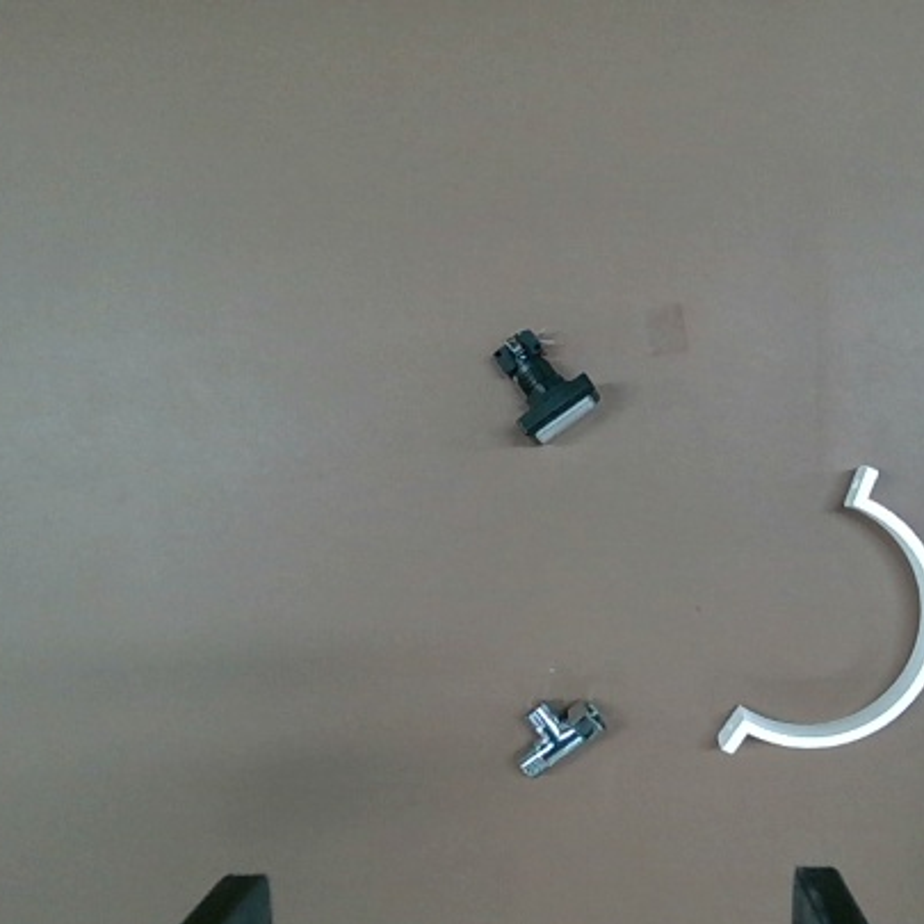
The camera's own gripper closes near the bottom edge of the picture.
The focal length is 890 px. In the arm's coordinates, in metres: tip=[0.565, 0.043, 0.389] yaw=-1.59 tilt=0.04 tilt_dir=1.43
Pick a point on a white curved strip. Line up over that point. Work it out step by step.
White curved strip: at (747, 724)
Where the gripper would land: (605, 604)
Offset right in the picture ≈ 0.086 m
Offset up in the picture ≈ -0.074 m
Picture right, in the arm's axes = (cos(yaw), sin(yaw)) = (cos(-1.59), sin(-1.59)) = (-0.019, -1.000)
Picture up, in the arm's axes = (-sin(yaw), cos(yaw)) = (1.000, -0.019)
Move = offset right * picture right + offset up * picture up = 0.086 * (-0.019, -1.000) + (-0.074) * (1.000, -0.019) = (-0.076, -0.085) m
Target = tip + move = (0.565, 0.043) + (-0.076, -0.085) = (0.489, -0.042) m
Length of the move = sqrt((-0.076)^2 + (-0.085)^2) = 0.114 m
Already lined up (within 0.02 m)? 0.114 >= 0.02, so no
